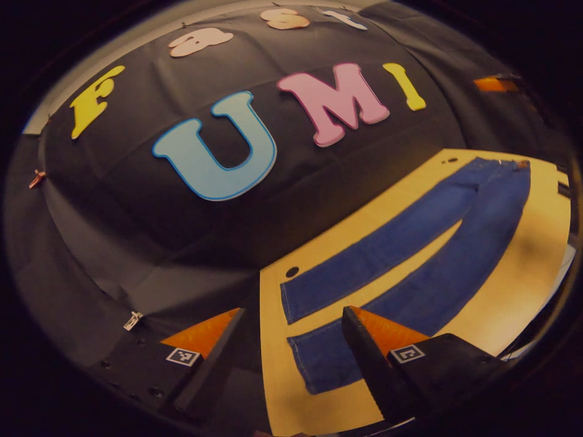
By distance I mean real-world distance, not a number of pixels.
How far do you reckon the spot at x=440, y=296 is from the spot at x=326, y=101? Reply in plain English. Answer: I'd say 0.733 metres.
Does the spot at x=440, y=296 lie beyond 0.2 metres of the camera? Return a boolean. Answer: true
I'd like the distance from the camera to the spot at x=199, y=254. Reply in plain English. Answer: The spot at x=199, y=254 sits about 0.639 metres away.
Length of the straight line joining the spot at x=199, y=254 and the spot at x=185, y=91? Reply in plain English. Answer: 0.683 metres or so.
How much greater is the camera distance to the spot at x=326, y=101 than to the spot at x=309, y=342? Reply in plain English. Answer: My estimate is 0.236 metres.
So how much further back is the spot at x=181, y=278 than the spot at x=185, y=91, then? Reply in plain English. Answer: The gap is 0.164 metres.
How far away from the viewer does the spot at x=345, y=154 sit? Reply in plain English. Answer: The spot at x=345, y=154 sits about 0.656 metres away.
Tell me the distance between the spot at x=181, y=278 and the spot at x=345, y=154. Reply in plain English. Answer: approx 0.817 metres
